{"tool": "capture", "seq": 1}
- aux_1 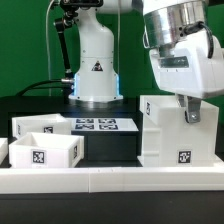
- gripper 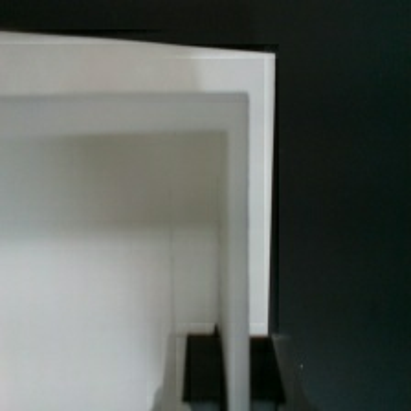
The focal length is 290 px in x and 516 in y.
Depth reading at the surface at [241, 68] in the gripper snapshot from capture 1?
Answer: 14.8 centimeters
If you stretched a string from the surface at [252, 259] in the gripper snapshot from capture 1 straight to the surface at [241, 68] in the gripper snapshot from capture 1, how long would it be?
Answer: 5.6 centimeters
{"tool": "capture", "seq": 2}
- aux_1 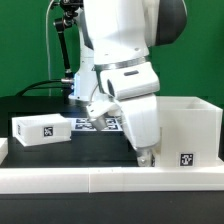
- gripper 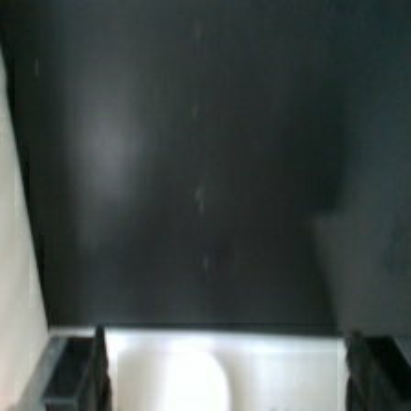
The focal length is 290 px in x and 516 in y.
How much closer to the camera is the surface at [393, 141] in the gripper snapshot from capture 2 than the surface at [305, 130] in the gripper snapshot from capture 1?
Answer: 9.3 centimeters
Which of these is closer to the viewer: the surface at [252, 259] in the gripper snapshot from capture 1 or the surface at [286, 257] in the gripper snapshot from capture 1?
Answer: the surface at [252, 259] in the gripper snapshot from capture 1
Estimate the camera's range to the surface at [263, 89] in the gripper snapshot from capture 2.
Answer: 8.3 centimeters
